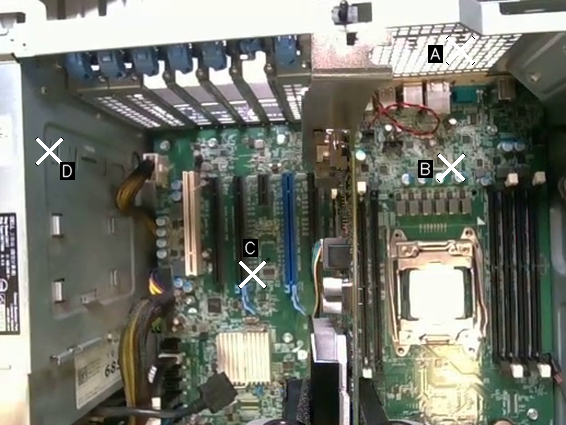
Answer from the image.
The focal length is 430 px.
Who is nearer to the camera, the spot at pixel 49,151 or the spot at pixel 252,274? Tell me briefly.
The spot at pixel 49,151, by the look of it.
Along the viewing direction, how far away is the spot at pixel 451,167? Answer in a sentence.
I'd estimate 345 mm.
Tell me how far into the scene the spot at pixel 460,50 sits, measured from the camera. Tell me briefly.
Estimated at 269 mm.
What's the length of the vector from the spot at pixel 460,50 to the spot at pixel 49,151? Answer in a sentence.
I get 255 mm.
